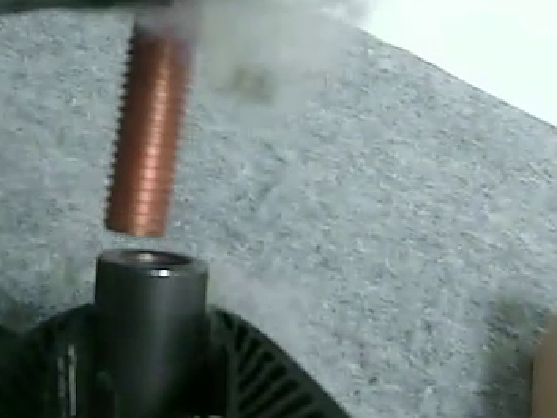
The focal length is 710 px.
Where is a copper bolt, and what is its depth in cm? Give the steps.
Position in the image: (157, 81)
Opposite edges: (134, 235), (163, 36)
Span in pixels = √((163 - 134)² + (235 - 36)²) = 201 px
Real span ≈ 2.7 cm
Distance from the camera = focal length × real span / span in pixels = 710 × 2.7 / 201 = 9.5 cm
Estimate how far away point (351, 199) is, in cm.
32.2
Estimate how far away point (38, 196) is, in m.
0.273
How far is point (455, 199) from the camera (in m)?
0.342
